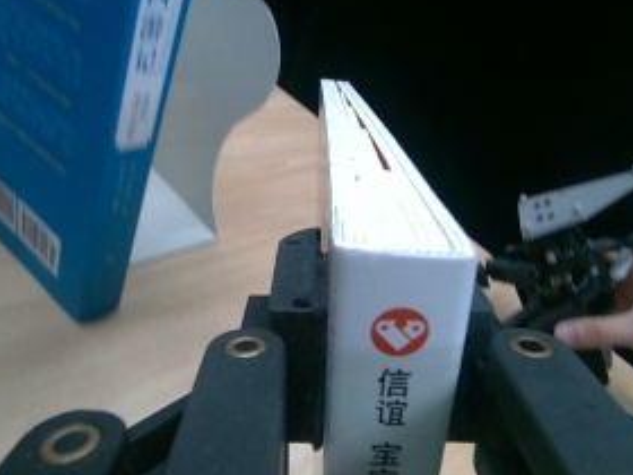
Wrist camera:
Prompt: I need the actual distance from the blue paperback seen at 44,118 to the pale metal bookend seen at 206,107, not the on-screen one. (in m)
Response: Approximately 0.145 meters.

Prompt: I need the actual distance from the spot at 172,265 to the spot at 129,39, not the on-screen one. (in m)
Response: Approximately 0.189 meters.

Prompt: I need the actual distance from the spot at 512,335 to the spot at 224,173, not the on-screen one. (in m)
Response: Approximately 0.412 meters.

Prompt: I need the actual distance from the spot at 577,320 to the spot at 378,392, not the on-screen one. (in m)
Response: Approximately 0.320 meters.

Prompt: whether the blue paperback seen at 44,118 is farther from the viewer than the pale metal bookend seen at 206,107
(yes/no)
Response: No.

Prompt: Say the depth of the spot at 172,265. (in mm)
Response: Approximately 347 millimeters.

